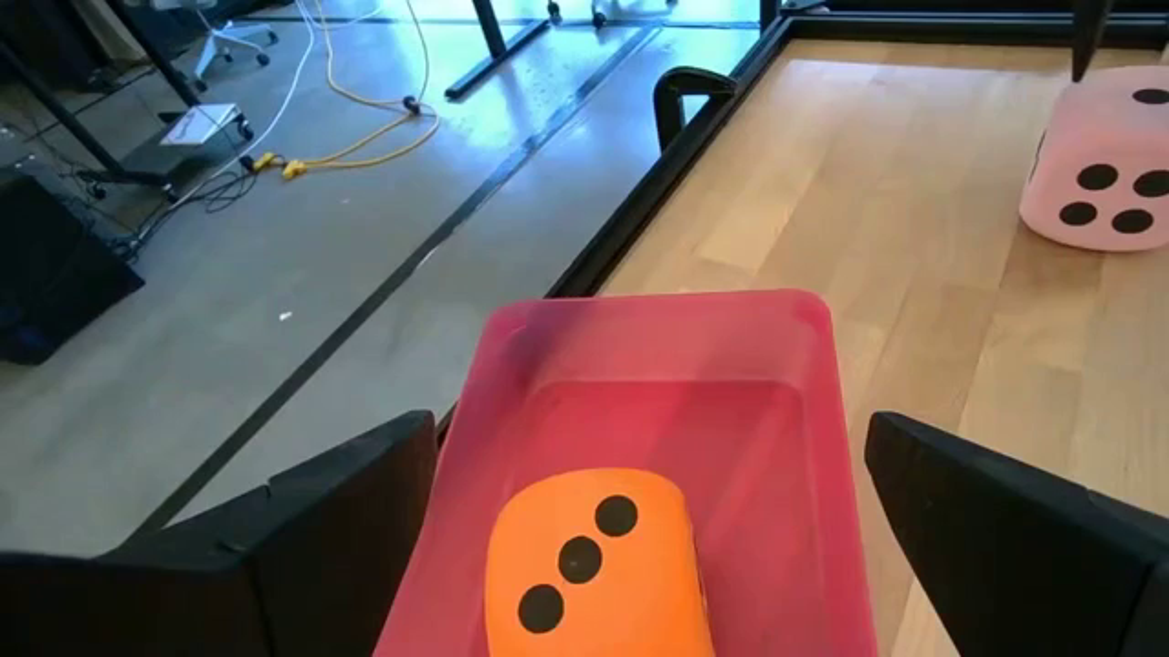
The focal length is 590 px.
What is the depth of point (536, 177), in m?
2.00
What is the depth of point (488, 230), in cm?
185.3
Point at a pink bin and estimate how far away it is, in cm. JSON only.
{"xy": [680, 385], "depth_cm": 37.9}
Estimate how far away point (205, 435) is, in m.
1.52
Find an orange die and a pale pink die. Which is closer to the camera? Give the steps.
Orange die: pixel (594, 586), depth ≈ 21.2 cm
Pale pink die: pixel (1093, 207), depth ≈ 36.1 cm
Comparison: 21.2 < 36.1
Closer to the camera: orange die
